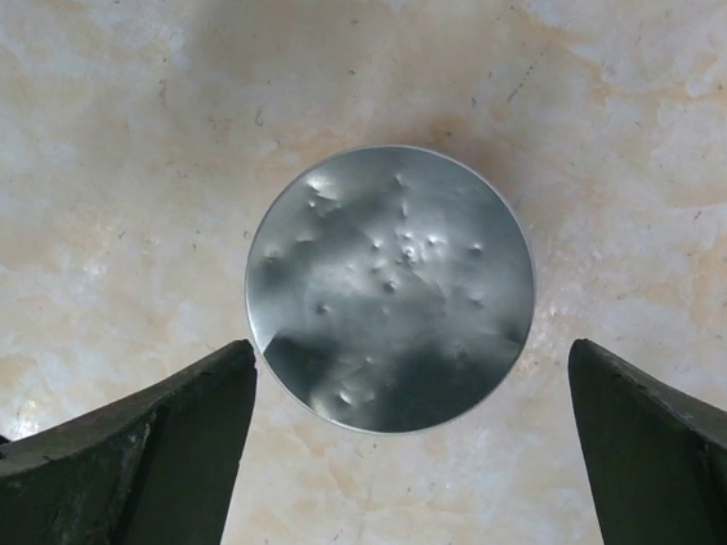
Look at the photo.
Please verify whether the lens is less than 60 centimeters from the point at 467,419.

yep

Is the point at 645,497 or is the point at 677,219 the farther one from the camera?

the point at 677,219

I'm trying to tell which is farther from the camera, the point at 74,465 or the point at 405,10.

the point at 405,10

Find the distance between the point at 74,465 and the point at 322,50. Measure in centimetres.

18.0 centimeters

what is distance of the point at 440,526 to the camera
Measure in centimetres.

24.3 centimeters

Estimate the distance between the camera and the point at 322,50. Measure in centimetres.

21.6 centimeters

What's the spatial distance between the point at 645,497 and the point at 405,10 in centimetres?

18.4 centimeters

